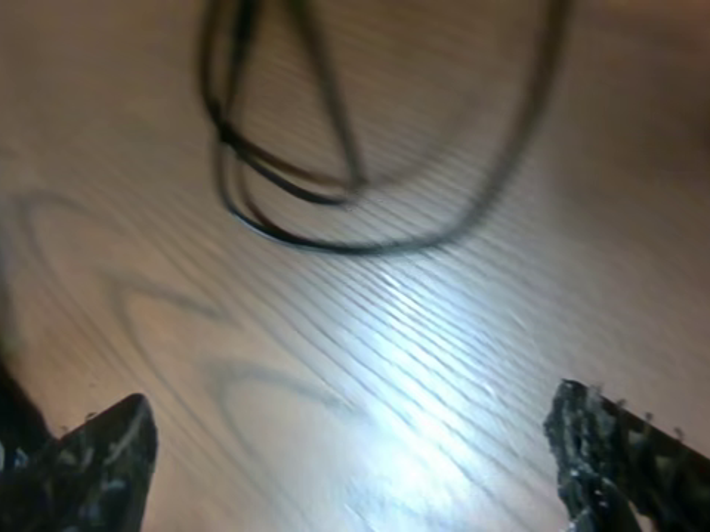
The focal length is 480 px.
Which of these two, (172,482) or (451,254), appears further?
(172,482)

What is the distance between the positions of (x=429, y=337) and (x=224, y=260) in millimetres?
115

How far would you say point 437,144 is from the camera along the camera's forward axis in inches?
7.20

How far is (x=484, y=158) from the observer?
0.574 ft

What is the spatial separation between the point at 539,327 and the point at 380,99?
0.106 m

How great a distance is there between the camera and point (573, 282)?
16.7 cm

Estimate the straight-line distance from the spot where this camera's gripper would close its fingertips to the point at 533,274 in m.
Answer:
0.108

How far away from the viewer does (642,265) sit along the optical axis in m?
0.156

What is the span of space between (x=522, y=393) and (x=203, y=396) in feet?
0.578

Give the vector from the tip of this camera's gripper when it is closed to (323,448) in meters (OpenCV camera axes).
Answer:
(-0.012, 0.055, 0.139)

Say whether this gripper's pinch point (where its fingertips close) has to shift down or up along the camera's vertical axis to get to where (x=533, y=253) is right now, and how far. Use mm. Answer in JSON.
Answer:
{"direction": "up", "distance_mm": 39}

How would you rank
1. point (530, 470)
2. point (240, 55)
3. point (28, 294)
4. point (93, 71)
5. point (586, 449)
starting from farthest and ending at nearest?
point (28, 294) > point (93, 71) > point (240, 55) > point (530, 470) > point (586, 449)

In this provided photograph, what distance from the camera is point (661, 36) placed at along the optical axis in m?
0.144

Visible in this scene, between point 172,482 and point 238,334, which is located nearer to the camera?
point 238,334

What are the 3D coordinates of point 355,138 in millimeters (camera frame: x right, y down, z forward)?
(0, -53, 199)

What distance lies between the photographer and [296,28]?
204mm

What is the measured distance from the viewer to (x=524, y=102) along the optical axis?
0.544ft

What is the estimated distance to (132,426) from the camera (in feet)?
0.296

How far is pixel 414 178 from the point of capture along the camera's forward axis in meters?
0.189

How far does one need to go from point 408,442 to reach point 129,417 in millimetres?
145

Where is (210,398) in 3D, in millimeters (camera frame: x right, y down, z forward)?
(-82, 75, 269)

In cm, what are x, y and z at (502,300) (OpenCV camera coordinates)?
(5.5, 1.3, 18.0)

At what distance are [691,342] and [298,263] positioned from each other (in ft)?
0.500

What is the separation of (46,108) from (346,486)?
29.5cm

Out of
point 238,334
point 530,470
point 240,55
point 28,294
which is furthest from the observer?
point 28,294

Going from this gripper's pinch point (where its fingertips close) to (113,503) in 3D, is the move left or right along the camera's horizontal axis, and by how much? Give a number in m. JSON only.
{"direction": "left", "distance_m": 0.040}

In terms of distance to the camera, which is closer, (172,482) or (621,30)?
(621,30)
